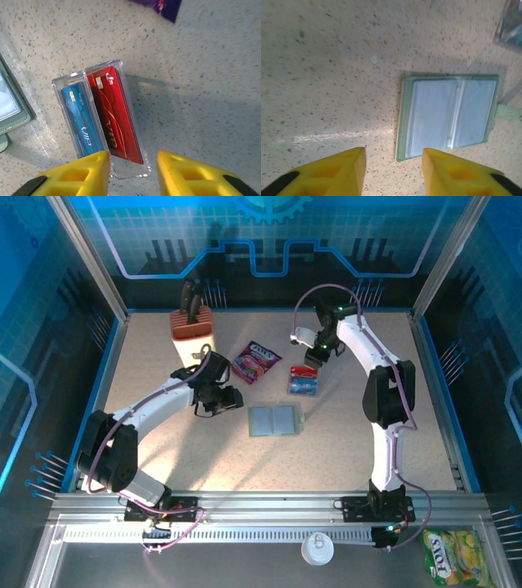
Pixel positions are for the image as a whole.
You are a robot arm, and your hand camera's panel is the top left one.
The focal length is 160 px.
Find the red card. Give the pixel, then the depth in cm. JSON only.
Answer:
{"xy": [116, 118], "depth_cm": 14.5}

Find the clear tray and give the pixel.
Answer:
(128, 170)

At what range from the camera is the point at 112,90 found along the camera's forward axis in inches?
5.40

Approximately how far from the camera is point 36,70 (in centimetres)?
18.5

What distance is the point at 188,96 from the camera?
193 millimetres

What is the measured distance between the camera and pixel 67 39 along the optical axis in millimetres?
181

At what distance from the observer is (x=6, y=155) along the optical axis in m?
0.20

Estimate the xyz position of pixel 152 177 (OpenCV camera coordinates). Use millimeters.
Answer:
(28, 101, 207)

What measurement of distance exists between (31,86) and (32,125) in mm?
48

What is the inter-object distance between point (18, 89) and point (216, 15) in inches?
9.70

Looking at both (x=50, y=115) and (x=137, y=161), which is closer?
(x=137, y=161)

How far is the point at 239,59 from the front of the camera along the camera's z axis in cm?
18.8

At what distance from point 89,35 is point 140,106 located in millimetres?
100

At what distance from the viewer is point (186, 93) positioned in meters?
0.19

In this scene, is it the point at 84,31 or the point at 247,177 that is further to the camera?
the point at 247,177

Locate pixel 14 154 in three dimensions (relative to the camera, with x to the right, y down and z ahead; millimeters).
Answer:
(-147, 70, 199)

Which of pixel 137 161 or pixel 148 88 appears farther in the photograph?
pixel 148 88

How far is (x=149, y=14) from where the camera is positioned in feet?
0.59

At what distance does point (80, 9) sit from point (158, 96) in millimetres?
134
